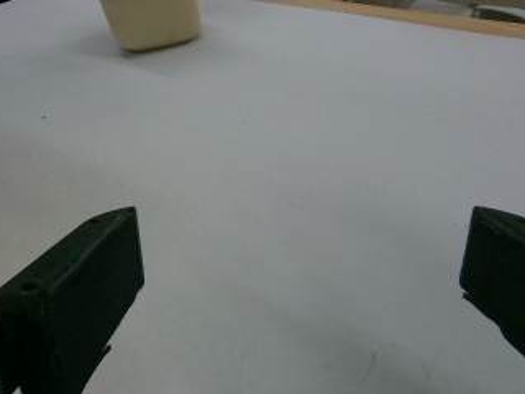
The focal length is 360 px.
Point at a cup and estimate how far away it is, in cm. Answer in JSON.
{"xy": [151, 23], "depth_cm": 31.5}
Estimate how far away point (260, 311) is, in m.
0.146
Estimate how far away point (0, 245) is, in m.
0.181
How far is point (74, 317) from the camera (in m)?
0.064
